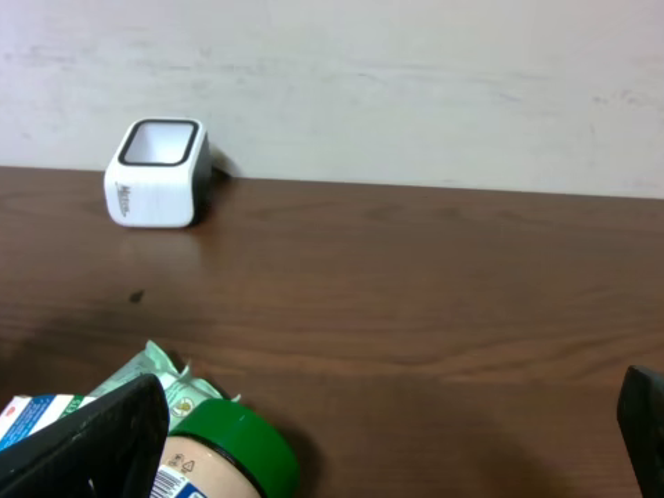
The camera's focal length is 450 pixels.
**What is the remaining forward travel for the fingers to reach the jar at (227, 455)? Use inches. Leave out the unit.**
2.7

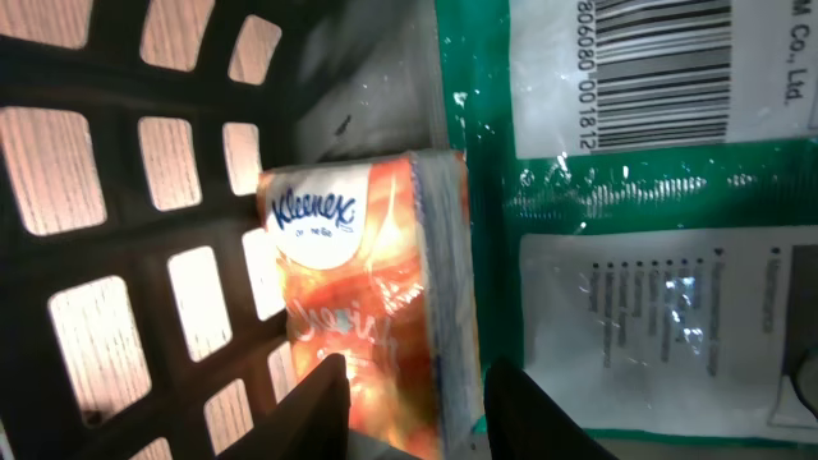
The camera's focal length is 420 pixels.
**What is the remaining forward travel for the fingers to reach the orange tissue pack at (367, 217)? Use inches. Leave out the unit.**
0.5

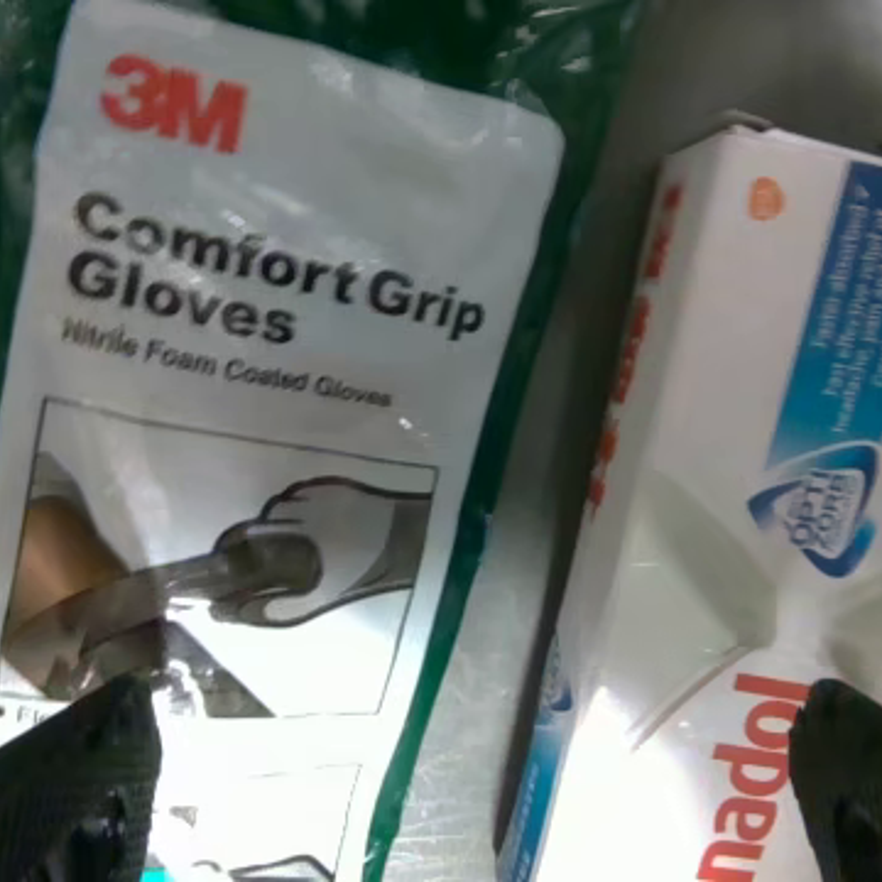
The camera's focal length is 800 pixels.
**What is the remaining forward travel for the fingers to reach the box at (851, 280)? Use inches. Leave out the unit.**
0.9

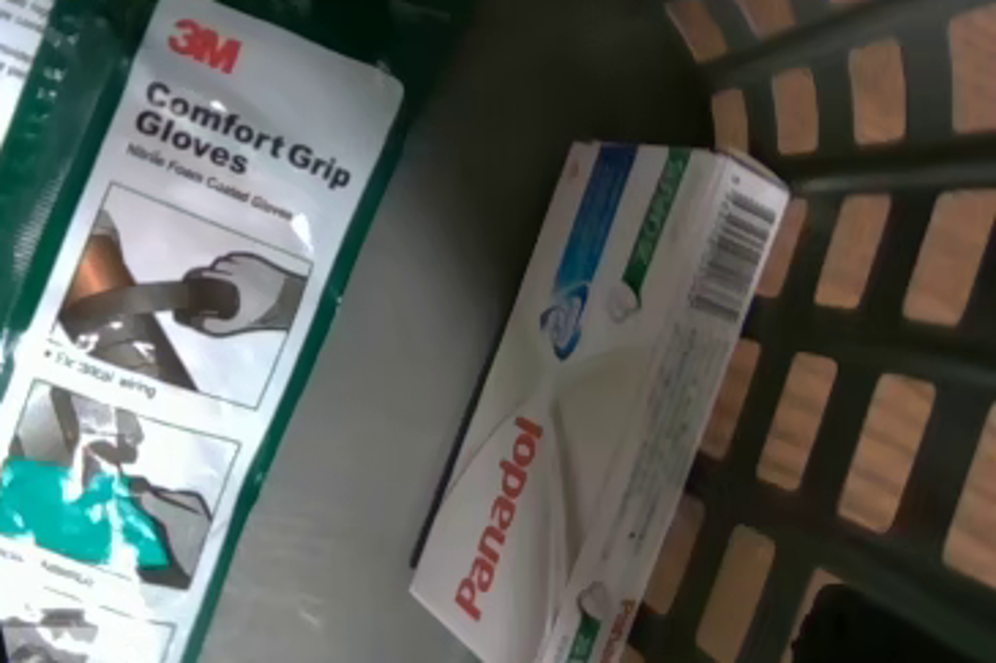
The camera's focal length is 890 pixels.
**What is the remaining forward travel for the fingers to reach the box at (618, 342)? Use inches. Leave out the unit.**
4.0

